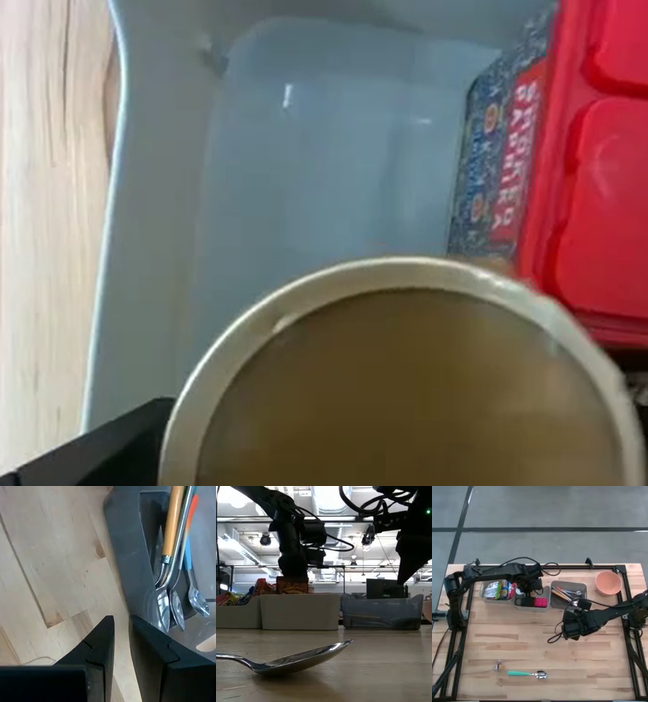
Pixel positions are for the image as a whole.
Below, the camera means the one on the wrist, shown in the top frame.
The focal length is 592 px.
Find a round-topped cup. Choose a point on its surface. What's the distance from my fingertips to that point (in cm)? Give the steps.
Where the fingertips would meet: at (387, 419), depth ~ 11.0 cm
Round-topped cup: at (401, 459), depth ~ 7.9 cm
Forward = object depth - fingertip depth = 7.9 - 11.0 = -3.1 cm
Right of the fingertips ~ -0.1 cm
Down from the fingertips ~ 0.0 cm
Total distance = sqrt(forward**2 + right**2 + down**2) = sqrt((-3.1)**2 + (-0.1)**2 + 0.0**2) = 3.1 cm
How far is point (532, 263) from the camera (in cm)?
9.6
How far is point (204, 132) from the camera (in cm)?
17.3
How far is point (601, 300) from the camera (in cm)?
9.5
